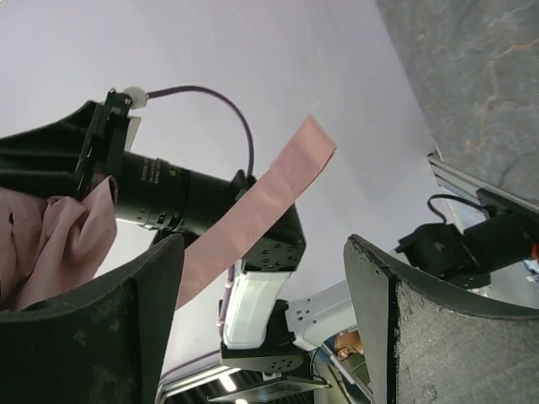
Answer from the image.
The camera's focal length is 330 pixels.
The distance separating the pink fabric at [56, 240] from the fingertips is 117 millimeters.
